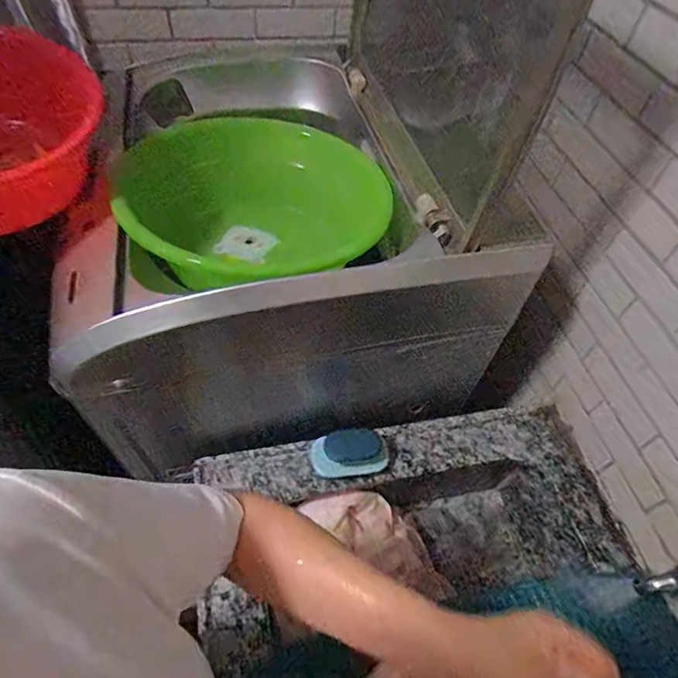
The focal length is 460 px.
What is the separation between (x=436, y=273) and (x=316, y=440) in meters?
0.328

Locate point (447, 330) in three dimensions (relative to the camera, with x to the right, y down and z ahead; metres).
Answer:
(0.147, -0.011, 0.620)

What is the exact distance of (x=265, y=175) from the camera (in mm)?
841

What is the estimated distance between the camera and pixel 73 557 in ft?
0.723

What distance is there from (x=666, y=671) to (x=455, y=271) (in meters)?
0.570

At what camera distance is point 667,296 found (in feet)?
1.825

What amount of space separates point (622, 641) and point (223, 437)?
0.604 m

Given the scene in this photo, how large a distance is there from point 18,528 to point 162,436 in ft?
1.476

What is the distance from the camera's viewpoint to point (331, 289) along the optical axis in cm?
50.8

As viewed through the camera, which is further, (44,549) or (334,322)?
(334,322)

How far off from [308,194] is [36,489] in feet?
2.624

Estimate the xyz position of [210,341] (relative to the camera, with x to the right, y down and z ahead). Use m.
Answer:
(-0.147, 0.003, 0.529)

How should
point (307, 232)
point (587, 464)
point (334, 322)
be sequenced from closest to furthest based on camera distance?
point (334, 322)
point (587, 464)
point (307, 232)

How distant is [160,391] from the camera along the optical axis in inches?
22.87

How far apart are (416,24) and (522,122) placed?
0.255 meters

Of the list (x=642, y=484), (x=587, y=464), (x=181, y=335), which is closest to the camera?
(x=181, y=335)

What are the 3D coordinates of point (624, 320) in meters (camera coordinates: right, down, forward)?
(0.389, -0.025, 0.626)

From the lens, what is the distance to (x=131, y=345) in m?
0.500

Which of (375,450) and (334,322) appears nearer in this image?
(334,322)

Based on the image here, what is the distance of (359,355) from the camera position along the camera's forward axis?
0.629 meters

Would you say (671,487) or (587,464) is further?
(587,464)

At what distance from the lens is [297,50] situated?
3.109 ft

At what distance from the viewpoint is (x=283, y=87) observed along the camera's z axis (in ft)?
3.367
